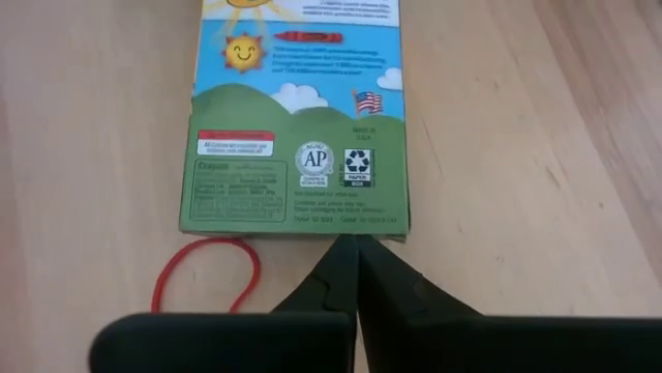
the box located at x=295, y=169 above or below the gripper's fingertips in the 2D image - above
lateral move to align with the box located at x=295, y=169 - left 0.8 inches
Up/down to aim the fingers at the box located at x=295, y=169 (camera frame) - up
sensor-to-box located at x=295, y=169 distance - 4.2 inches
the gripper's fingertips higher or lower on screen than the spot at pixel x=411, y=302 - higher
